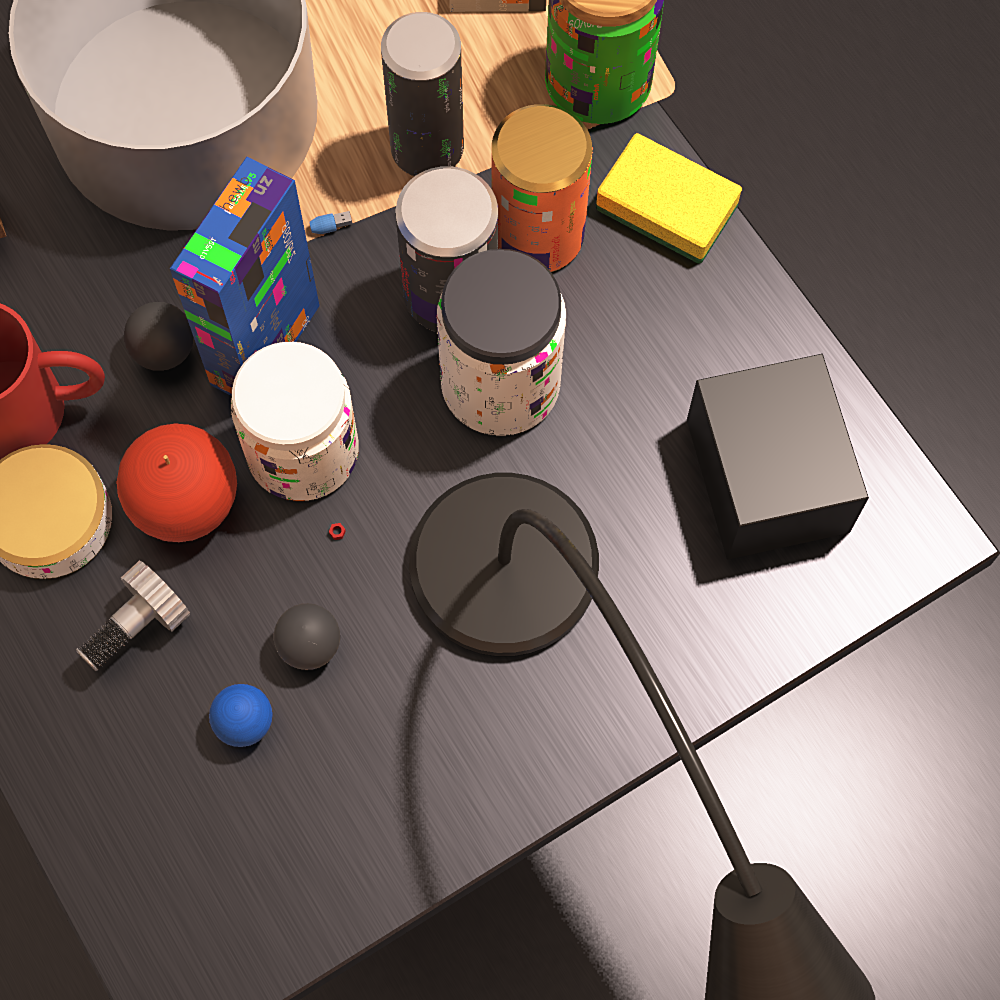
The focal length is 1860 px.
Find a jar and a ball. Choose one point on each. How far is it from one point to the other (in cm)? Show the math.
Jar: pixel (295, 421), depth ≈ 116.2 cm
Ball: pixel (306, 636), depth ≈ 117.5 cm
Gap in the image plane ≈ 13.6 cm
Depth gap = 117.5 - 116.2 = 1.3 cm
Total distance = √(gap in the image plane² + depth gap²) = √(13.6² + 1.3²) = 13.7 cm
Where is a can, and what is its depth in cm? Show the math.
Location: (51, 511)
Edge pixels: (55, 577), (56, 445)
Size in pixels = √((56 - 55)² + (577 - 445)²) = 132 px
Actual size ≈ 8.7 cm
Distance = focal length · actual size / size in pixels = 1860 · 8.7 / 132 = 122.6 cm
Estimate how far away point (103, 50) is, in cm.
137.0
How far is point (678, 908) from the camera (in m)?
2.017
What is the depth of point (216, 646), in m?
1.216
